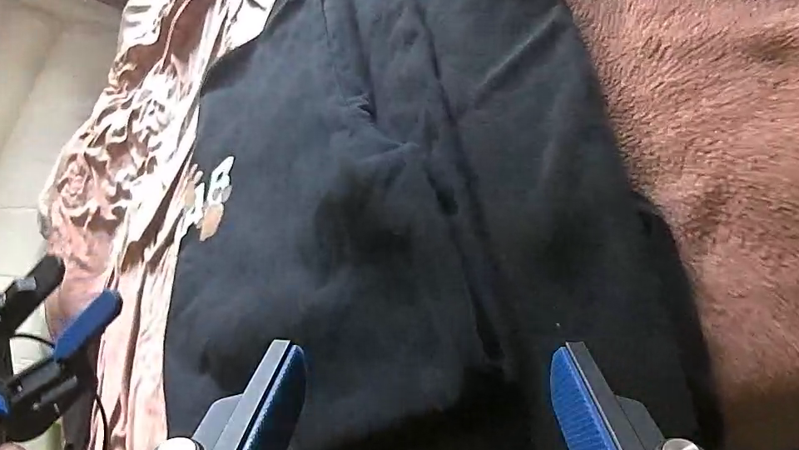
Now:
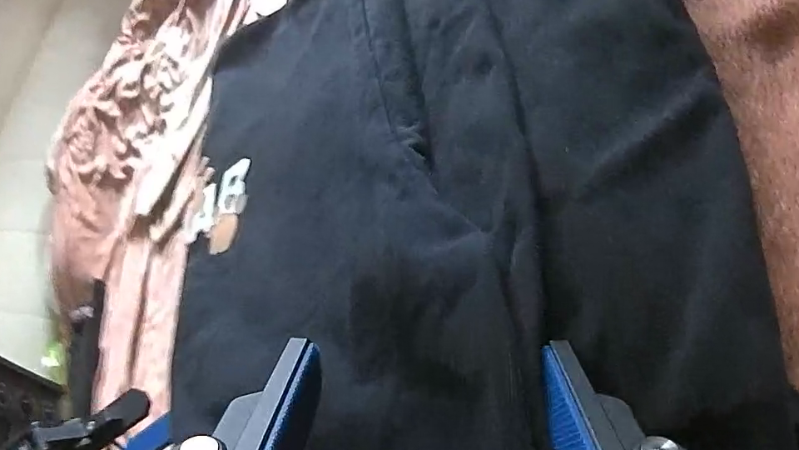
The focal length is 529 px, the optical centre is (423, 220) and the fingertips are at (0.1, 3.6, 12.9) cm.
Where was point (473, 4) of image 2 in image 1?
out of view
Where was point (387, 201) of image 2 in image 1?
[340, 141]
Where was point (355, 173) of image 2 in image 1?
[317, 136]
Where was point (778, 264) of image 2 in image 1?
[620, 121]
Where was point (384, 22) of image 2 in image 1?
[339, 27]
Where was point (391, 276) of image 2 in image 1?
[343, 184]
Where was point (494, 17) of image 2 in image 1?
[419, 5]
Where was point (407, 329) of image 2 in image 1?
[356, 217]
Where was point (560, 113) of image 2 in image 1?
[461, 56]
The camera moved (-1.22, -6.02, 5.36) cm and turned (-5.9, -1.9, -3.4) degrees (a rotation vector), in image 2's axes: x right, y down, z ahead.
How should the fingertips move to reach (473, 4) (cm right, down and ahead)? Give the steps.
Match in image 1: out of view, so can't triangulate
Depth ≈ 18.4 cm
Right of the camera ≈ 1.8 cm
Down from the camera ≈ -8.0 cm
From the fingertips = (right, down, depth) - fingertips = (1.8, -8.0, 18.4) - (0.1, 3.6, 12.9) = (1.7, -11.6, 5.5) cm
Is that point where the fingertips would close? no
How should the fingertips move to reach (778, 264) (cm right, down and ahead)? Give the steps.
Match in image 1: (620, 121)
Lens distortion: too large to triangulate
Depth ≈ 11.9 cm
Right of the camera ≈ 9.6 cm
Down from the camera ≈ 1.2 cm
From the fingertips = (right, down, depth) - fingertips = (9.6, 1.2, 11.9) - (0.1, 3.6, 12.9) = (9.5, -2.4, -1.0) cm
Is that point where the fingertips would close? no
